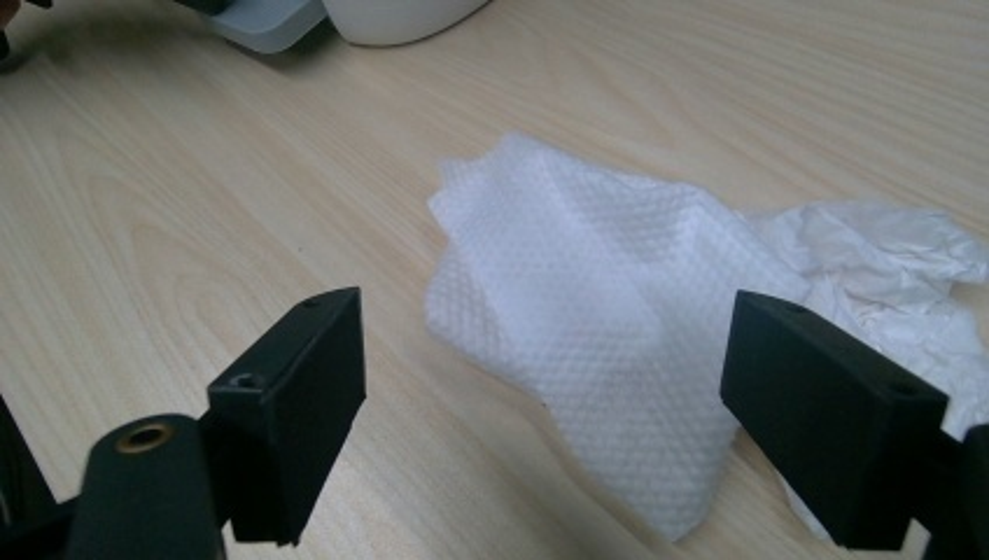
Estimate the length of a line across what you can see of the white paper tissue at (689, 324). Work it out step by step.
True size ≈ 9.3 cm
Endpoints: (649, 522), (715, 199)
Apparent size = sqrt((715 - 649)^2 + (522 - 199)^2) = 330 px
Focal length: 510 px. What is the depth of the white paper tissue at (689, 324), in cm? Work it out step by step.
Depth = focal length * true size / apparent size = 510 * 9.3 / 330 = 14.4 cm
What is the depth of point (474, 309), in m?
0.156
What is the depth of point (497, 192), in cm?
17.7
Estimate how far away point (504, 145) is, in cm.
18.8
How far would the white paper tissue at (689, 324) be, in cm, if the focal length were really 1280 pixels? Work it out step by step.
Depth = focal length * true size / apparent size = 1280 * 9.3 / 330 = 36.1 cm
